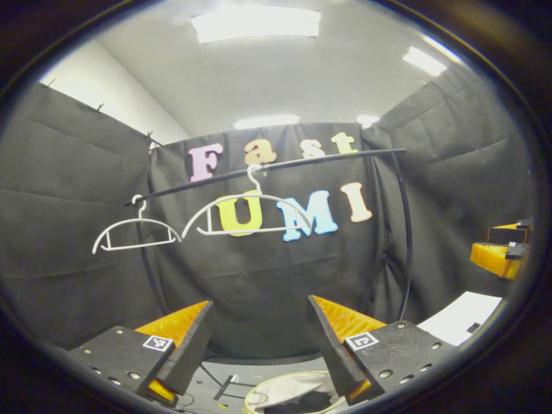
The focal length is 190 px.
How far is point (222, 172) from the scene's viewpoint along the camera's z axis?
1.244 metres

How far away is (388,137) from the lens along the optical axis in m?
1.257

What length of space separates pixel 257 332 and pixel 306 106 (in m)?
3.195

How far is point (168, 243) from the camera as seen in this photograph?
102.7 cm

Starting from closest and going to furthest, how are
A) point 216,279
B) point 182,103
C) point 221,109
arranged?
point 216,279
point 182,103
point 221,109

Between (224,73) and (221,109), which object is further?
(221,109)

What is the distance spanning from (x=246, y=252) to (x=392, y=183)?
3.689ft

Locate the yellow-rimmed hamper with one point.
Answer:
[294,394]

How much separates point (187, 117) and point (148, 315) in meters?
2.936

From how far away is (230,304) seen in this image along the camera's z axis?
0.962m

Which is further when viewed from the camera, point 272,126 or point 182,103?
point 182,103

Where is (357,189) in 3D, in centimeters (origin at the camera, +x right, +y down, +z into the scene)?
(56.1, -13.5, 116.5)

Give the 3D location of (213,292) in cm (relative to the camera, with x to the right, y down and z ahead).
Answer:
(-37.6, 60.0, 97.2)

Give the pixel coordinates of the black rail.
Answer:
(294, 164)

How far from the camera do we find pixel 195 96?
1.943 meters

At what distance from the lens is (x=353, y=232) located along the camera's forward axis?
1104 mm

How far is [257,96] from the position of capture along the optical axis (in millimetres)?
2211

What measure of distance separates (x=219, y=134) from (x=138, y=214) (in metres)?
1.047

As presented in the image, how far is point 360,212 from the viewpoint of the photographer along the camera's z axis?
1.131m
